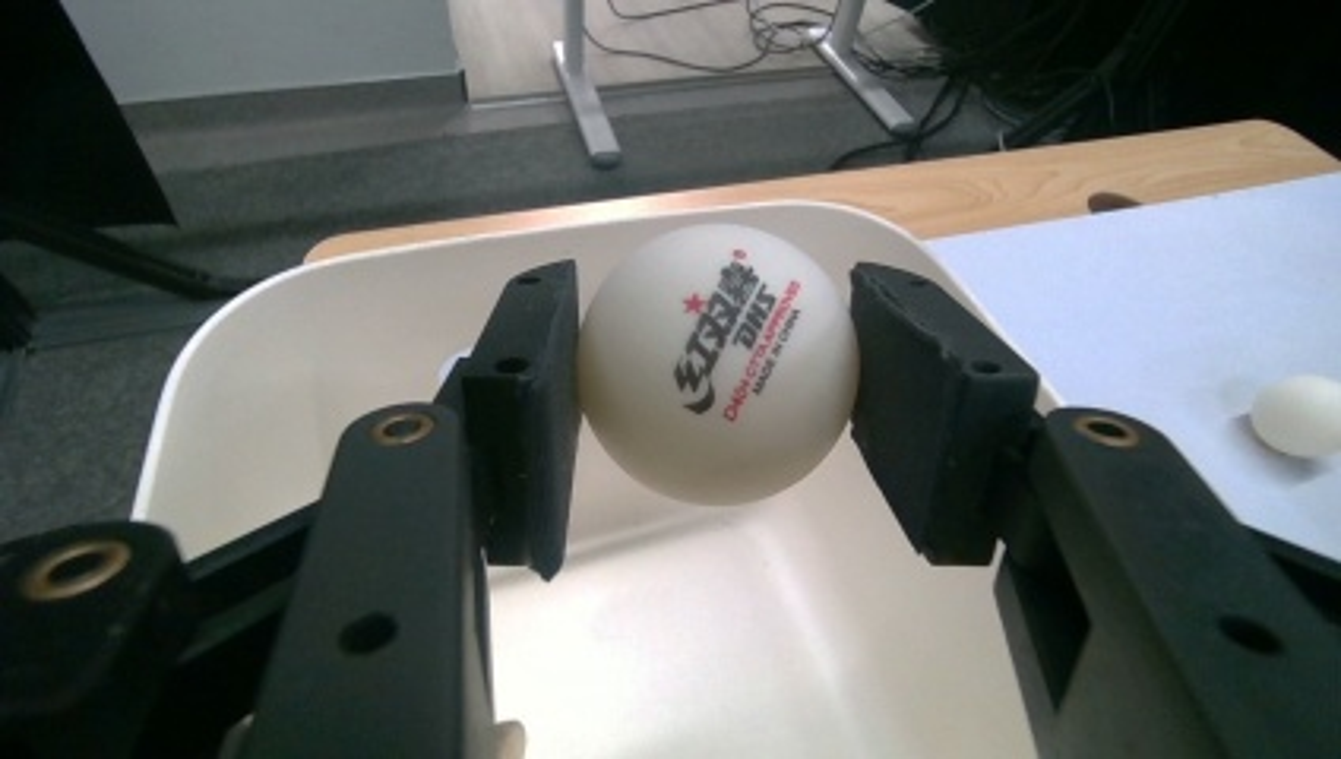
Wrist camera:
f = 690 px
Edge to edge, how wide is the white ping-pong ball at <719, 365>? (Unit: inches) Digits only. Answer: 1.7
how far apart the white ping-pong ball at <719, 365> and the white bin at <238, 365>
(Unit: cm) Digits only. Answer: 11.9
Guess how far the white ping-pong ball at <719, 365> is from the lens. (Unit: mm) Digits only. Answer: 100
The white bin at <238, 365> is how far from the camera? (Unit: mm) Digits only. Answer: 155
